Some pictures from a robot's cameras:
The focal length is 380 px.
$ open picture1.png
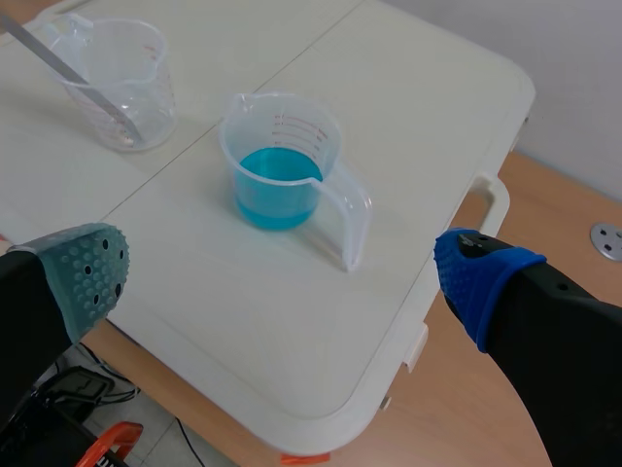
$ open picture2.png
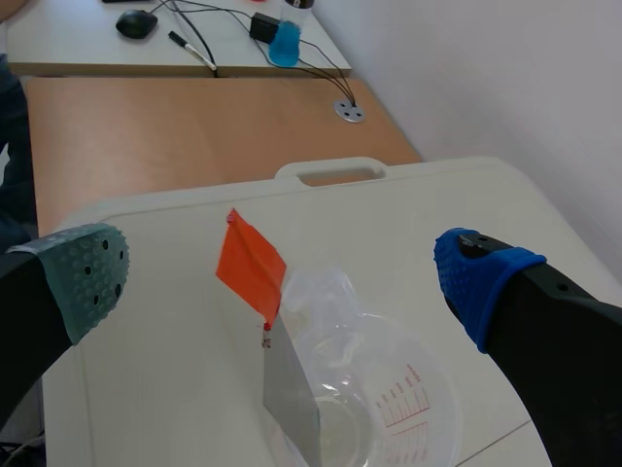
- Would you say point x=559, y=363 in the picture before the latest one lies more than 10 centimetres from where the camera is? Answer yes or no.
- No
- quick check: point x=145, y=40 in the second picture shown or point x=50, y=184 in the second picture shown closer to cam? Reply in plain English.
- Looks like point x=50, y=184 in the second picture shown.
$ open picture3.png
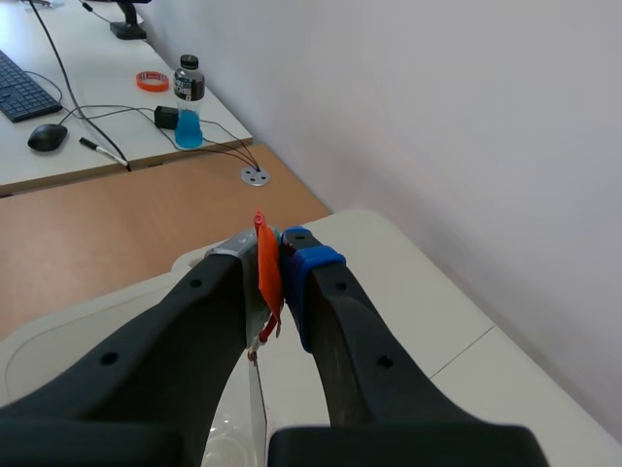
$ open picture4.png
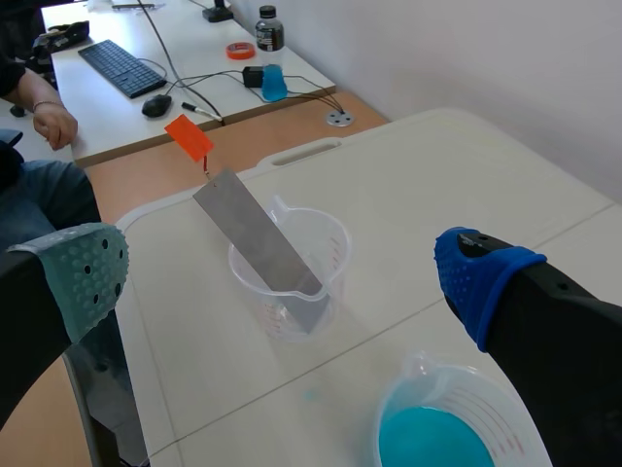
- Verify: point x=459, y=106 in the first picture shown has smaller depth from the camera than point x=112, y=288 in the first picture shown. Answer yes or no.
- No
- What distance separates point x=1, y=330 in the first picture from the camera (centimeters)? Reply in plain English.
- 7.3 centimetres.
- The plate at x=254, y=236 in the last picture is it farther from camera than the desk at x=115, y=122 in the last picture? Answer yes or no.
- No
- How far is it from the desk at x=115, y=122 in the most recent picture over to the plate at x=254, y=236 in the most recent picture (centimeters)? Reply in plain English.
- The distance is about 83.1 centimetres.
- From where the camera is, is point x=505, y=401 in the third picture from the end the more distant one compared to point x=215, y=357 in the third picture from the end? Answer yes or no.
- Yes
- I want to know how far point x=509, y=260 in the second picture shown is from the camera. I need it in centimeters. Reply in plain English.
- Its depth is about 8.5 centimetres.
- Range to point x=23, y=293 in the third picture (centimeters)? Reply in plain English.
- That's 63.4 centimetres.
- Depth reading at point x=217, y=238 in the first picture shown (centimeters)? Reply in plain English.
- Its depth is about 33.9 centimetres.
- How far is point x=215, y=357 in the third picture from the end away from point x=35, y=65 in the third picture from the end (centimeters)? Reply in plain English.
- roughly 67.3 centimetres
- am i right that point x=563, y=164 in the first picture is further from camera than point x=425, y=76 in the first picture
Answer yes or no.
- Yes
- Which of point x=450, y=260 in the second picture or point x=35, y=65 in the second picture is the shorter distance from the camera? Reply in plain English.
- That would be point x=450, y=260 in the second picture.
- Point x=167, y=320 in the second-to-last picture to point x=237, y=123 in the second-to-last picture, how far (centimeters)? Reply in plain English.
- The distance is about 108.4 centimetres.
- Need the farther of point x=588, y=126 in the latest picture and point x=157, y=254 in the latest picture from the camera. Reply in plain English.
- Farther: point x=588, y=126 in the latest picture
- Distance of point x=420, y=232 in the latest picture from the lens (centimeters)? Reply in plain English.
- Estimated at 42.0 centimetres.
